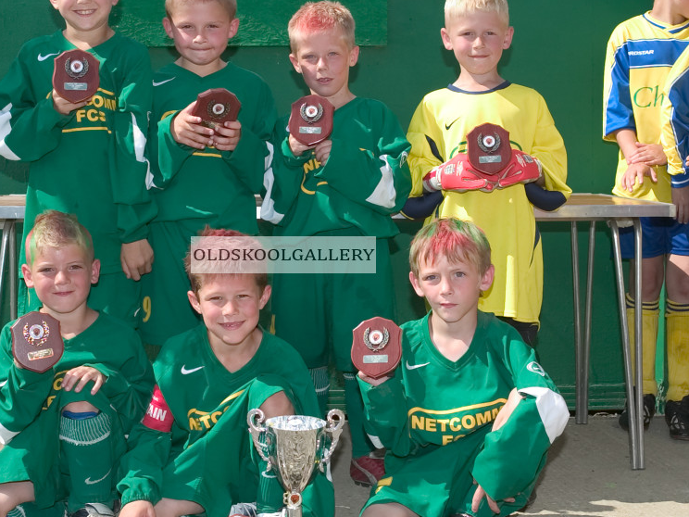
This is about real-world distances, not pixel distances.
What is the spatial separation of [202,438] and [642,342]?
208 cm

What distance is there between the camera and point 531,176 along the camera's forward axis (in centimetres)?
341

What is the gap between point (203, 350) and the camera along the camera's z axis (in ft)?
9.88

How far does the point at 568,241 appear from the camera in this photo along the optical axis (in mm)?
4745

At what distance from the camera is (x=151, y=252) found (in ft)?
11.0

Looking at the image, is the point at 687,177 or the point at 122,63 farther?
the point at 687,177

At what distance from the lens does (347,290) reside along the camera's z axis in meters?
3.41

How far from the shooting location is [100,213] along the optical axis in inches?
131

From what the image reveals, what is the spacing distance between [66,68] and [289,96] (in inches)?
61.2

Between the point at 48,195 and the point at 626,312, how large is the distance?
8.26 feet

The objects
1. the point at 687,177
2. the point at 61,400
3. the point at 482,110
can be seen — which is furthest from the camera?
the point at 687,177

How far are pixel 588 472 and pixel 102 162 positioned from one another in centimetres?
233

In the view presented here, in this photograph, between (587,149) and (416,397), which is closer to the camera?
(416,397)

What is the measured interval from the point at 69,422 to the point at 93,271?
533mm

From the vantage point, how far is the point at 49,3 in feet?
14.0

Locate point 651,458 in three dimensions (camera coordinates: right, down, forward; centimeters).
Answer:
(132, 86, 400)

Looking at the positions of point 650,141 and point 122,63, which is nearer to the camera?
point 122,63

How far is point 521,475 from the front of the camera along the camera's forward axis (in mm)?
2782

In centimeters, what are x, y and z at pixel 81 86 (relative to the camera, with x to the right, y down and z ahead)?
(-92, -60, 309)

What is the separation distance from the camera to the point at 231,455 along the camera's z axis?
2.95m

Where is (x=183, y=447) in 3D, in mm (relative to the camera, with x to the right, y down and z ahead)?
(-546, 643, 3037)

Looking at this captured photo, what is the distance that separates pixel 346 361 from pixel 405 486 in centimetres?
64

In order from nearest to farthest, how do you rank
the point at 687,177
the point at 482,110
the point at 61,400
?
1. the point at 61,400
2. the point at 482,110
3. the point at 687,177
